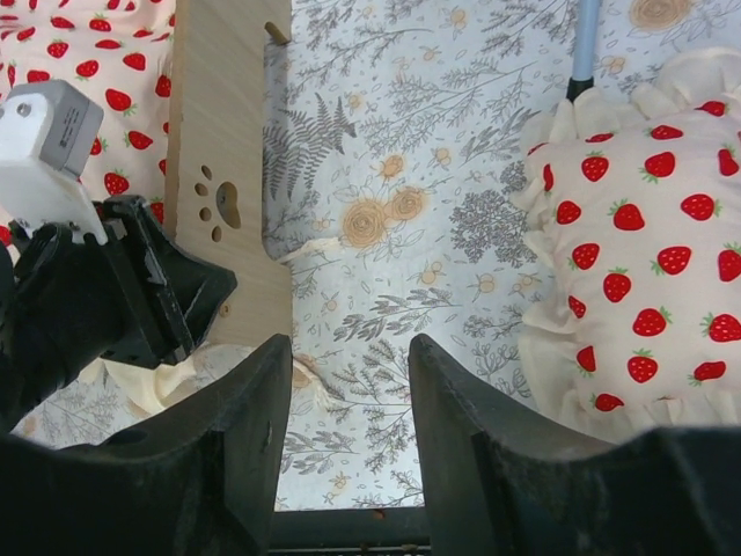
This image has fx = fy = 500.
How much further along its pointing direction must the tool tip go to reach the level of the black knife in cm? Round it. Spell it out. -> Not in view
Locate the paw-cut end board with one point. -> (221, 139)
